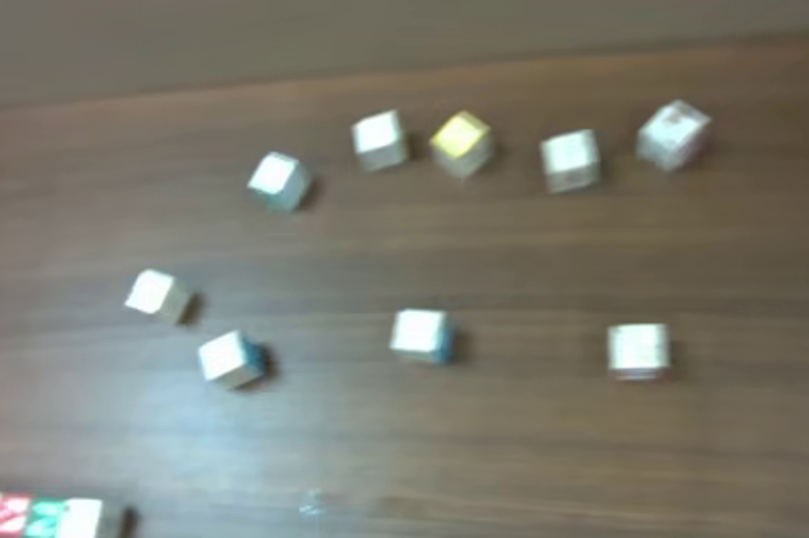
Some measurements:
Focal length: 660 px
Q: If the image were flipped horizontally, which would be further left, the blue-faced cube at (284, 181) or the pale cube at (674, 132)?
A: the pale cube
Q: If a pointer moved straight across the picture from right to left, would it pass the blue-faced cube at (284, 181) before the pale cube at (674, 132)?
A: no
